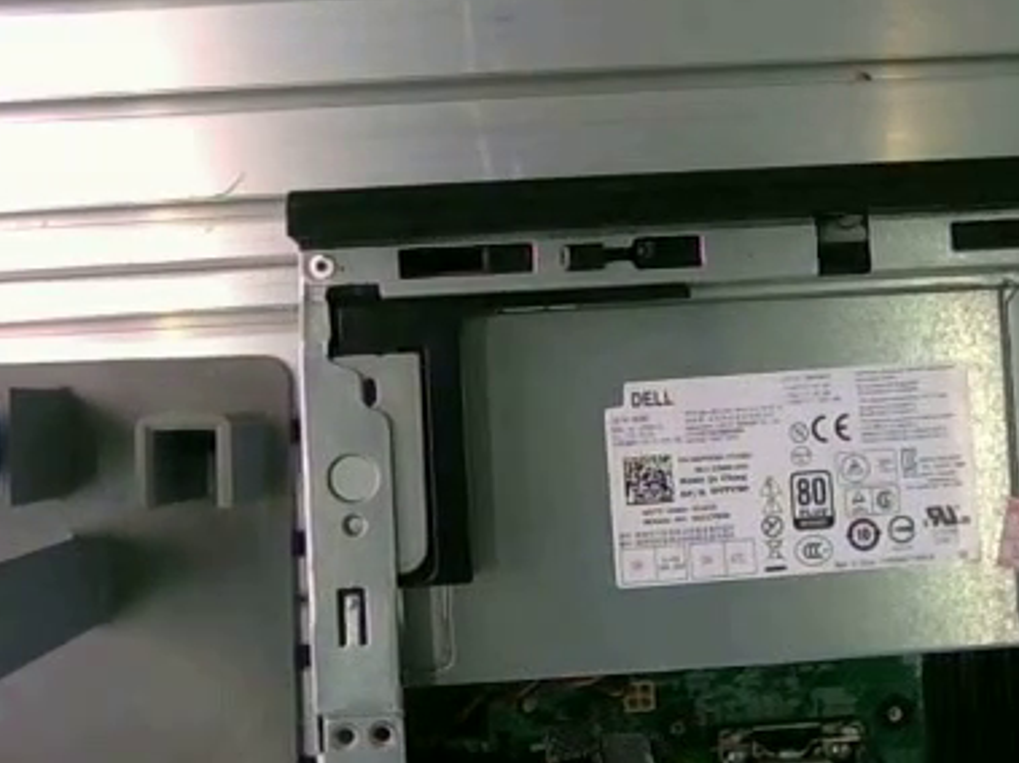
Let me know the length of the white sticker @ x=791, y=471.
3.0 in
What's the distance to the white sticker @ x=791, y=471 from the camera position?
8.7 in
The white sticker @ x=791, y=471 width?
1.6 in
